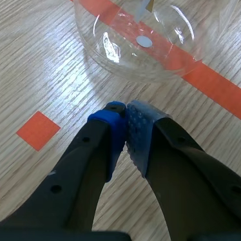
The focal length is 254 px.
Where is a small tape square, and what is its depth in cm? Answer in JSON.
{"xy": [39, 129], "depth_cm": 15.8}
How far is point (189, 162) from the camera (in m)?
0.076
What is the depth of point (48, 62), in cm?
17.9
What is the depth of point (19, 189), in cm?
14.3
